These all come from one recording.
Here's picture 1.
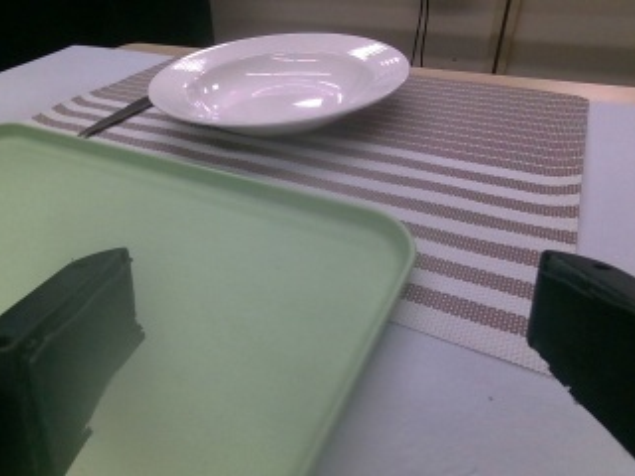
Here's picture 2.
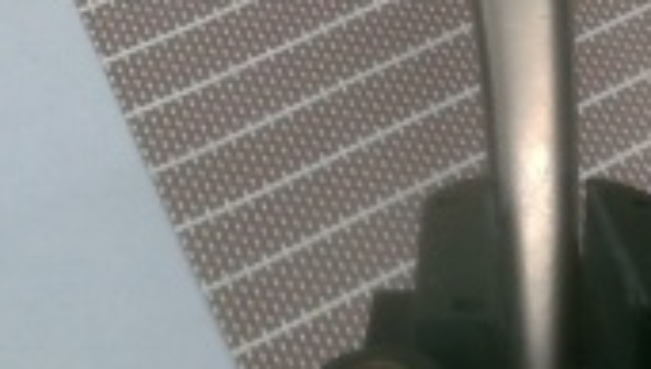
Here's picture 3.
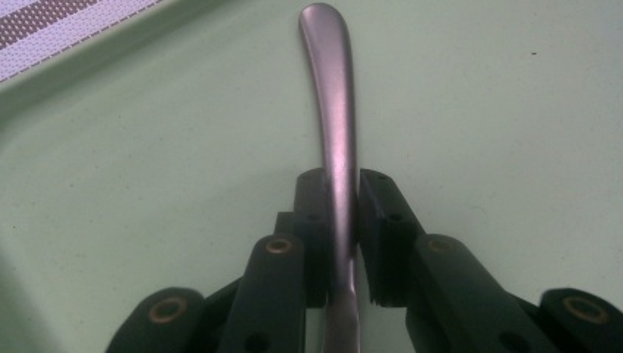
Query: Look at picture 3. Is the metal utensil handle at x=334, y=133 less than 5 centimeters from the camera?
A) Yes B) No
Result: B
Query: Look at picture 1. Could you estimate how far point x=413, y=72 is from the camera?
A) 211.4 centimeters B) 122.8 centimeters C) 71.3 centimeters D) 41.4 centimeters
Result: D
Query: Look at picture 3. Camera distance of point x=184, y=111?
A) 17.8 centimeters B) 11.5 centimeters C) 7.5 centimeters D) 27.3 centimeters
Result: B
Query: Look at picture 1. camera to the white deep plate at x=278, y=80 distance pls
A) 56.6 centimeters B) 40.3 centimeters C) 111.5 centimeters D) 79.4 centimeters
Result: B
